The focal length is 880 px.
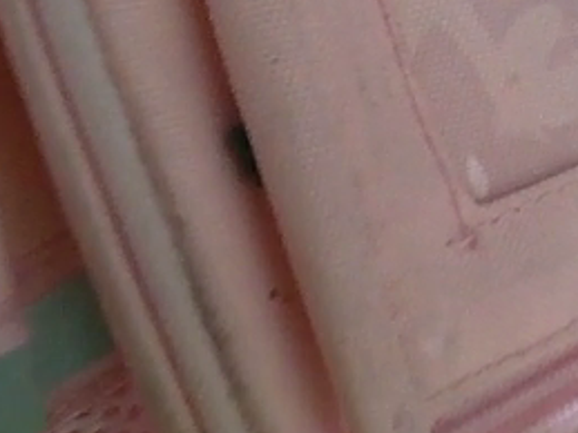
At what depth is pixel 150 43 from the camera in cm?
9.1

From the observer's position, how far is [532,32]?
0.125m

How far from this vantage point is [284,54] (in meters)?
0.097

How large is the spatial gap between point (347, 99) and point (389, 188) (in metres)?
0.013

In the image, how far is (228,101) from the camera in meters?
0.097

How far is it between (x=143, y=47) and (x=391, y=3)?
38mm

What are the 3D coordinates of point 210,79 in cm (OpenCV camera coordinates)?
(-0.8, -1.5, 9.6)

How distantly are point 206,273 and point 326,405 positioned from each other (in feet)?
0.073

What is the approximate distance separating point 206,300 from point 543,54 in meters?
0.064

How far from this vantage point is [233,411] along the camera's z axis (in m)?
0.094

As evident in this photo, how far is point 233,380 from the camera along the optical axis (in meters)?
0.093

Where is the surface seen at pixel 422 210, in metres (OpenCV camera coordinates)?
(0.017, -0.001, 0.114)

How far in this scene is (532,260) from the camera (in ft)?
0.397

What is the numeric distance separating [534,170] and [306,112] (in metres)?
0.041

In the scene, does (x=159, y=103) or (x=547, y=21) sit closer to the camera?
(x=159, y=103)

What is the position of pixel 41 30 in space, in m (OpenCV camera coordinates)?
(-0.024, -0.018, 0.086)

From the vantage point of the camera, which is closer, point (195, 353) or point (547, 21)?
point (195, 353)

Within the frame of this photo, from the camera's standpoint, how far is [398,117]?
113mm

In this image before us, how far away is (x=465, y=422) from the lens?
0.114 meters
